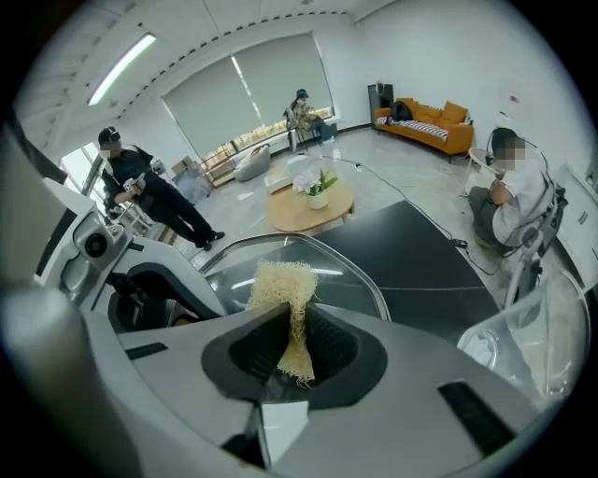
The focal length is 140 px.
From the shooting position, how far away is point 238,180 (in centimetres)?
279.4

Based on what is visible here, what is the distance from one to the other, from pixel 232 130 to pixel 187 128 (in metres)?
1.083

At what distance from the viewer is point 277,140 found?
2.839 metres

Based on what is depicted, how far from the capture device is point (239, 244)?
8.62 inches

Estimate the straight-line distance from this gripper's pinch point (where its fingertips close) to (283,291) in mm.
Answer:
12

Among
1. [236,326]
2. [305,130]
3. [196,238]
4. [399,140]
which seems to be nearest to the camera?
[236,326]

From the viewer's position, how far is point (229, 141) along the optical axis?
2.727 metres

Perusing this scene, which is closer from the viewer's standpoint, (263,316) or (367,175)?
(263,316)

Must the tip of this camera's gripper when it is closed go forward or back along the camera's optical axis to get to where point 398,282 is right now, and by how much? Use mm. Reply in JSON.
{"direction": "forward", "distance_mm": 22}

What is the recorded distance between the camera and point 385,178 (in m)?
1.416

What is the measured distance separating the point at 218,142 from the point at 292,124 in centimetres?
179.2

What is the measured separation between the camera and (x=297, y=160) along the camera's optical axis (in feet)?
3.630

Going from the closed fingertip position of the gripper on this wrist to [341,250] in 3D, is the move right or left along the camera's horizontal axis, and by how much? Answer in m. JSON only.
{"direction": "right", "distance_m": 0.062}

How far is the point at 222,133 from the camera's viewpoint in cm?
257.8

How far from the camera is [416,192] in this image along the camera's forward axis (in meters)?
1.155

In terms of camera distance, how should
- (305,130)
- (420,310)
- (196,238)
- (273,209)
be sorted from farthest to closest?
(305,130)
(196,238)
(273,209)
(420,310)

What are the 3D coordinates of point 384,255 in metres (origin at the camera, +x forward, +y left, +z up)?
(0.153, -0.102, -0.023)

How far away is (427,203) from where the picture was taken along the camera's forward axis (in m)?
1.033

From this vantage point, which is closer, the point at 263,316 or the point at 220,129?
the point at 263,316

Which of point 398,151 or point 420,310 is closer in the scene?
point 420,310

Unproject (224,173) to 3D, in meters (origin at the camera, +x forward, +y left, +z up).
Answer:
(3.076, 1.829, 1.552)

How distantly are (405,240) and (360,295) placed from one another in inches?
3.71

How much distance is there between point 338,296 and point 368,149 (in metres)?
2.626

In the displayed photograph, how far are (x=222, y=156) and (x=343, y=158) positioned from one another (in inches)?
108.10

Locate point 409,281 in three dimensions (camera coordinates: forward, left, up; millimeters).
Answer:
(124, -119, -49)

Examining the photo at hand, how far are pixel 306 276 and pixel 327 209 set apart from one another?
0.609m

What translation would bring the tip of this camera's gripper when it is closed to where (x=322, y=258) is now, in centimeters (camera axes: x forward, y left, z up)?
(6.4, -3.6, 2.6)
